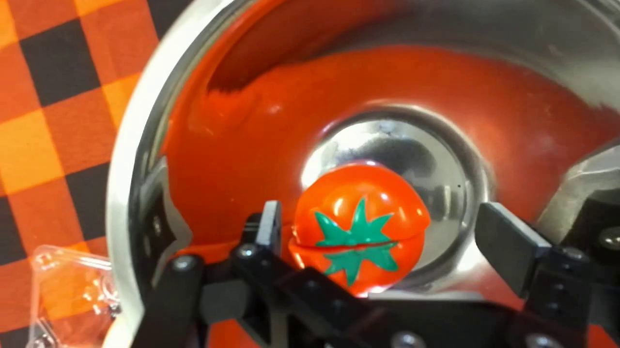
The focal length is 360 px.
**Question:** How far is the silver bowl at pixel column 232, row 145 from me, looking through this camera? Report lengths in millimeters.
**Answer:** 158 mm.

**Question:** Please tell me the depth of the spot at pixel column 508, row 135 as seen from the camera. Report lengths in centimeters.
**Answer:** 16.2 cm.

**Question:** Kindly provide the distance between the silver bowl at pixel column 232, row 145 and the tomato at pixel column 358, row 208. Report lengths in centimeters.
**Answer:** 6.3 cm.

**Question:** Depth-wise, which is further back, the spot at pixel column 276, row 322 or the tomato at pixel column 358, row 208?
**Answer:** The tomato at pixel column 358, row 208.

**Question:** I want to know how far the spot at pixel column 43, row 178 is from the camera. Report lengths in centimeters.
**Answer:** 21.0 cm.

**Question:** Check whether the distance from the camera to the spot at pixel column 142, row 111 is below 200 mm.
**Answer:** Yes.

